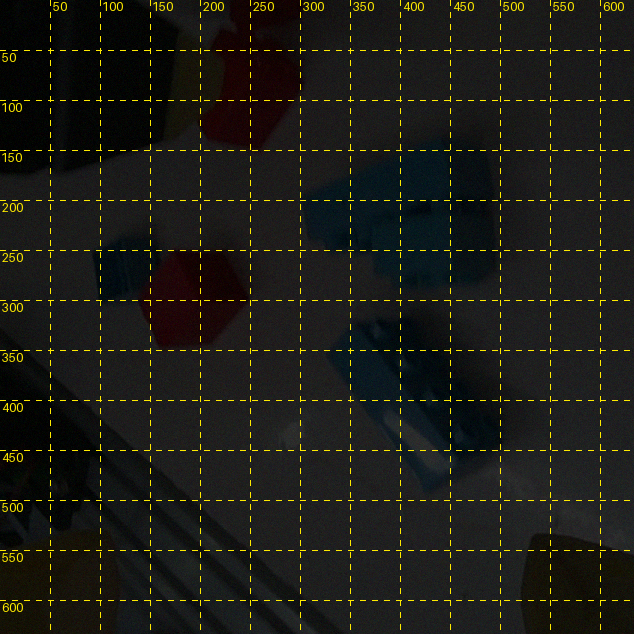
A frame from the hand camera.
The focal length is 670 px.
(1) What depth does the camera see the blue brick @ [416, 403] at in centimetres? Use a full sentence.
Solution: The blue brick @ [416, 403] has a depth from the camera of 22.5 centimetres.
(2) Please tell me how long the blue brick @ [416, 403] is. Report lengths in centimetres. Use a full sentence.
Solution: Judging from the image, the blue brick @ [416, 403] is about 6.1 centimetres long.
